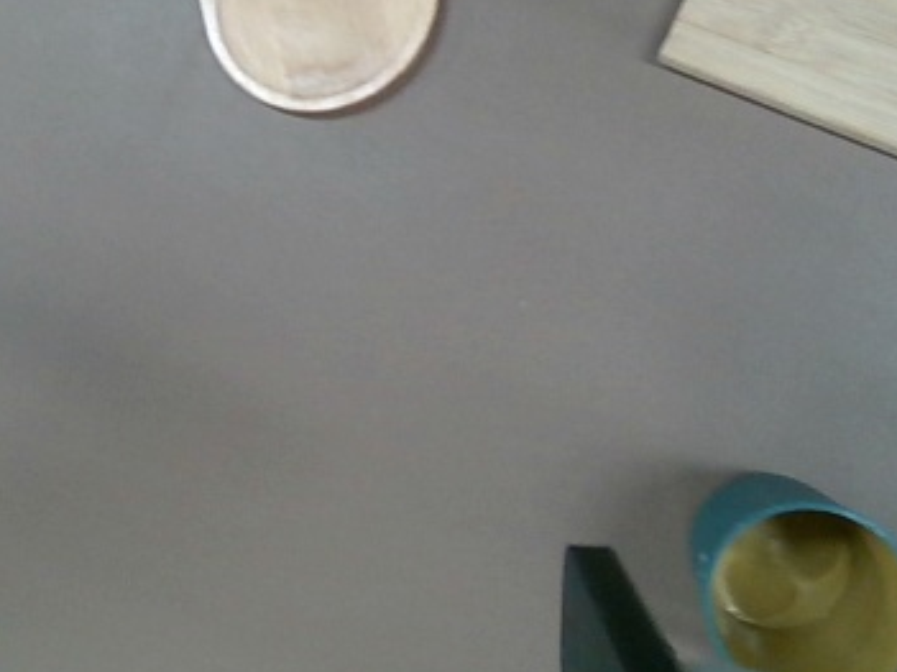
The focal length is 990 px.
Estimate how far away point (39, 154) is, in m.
0.61
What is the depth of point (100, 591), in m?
0.57
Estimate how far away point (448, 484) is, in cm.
52.7
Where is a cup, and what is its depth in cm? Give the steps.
Location: (811, 588)
Edge pixels: (754, 668), (872, 524)
Size in the image = √((872 - 754)² + (668 - 524)²) = 186 px
Real size ≈ 8.6 cm
Depth = focal length · real size / size in the image = 990 · 8.6 / 186 = 45.8 cm
